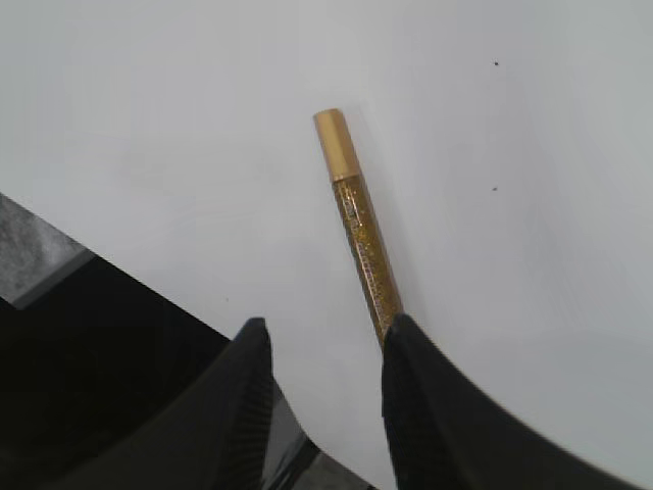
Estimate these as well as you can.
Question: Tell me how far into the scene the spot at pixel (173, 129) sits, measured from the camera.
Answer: 10.1 inches

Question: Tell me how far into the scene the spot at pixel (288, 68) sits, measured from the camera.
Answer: 9.4 inches

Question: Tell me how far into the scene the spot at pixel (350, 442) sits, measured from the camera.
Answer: 10.1 inches

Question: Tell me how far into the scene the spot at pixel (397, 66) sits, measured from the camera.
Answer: 8.9 inches

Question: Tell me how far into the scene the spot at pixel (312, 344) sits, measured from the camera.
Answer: 10.0 inches

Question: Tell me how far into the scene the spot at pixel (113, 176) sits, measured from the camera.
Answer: 10.7 inches

